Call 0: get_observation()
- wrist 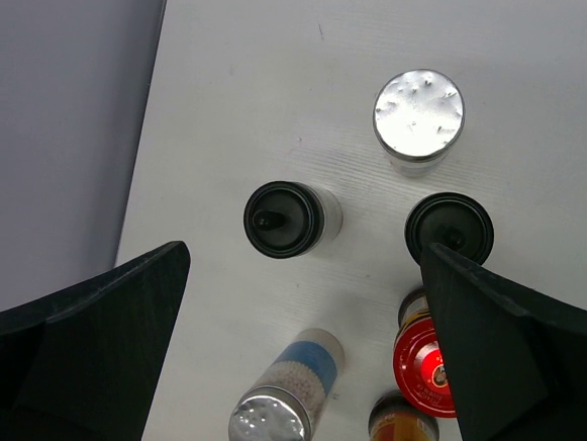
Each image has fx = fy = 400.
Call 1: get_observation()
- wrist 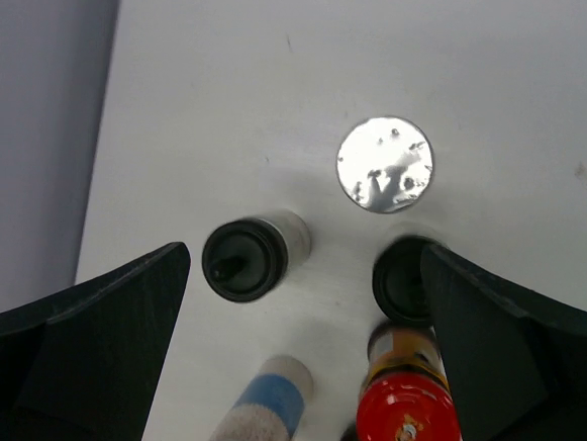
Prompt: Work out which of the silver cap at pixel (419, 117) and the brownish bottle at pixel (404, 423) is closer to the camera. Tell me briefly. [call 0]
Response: The silver cap sits closer.

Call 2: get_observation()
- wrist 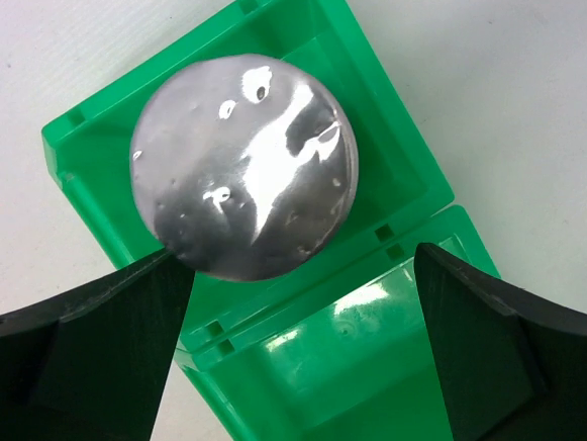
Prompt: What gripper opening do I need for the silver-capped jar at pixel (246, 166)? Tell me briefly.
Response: Looks like 5.6 cm.

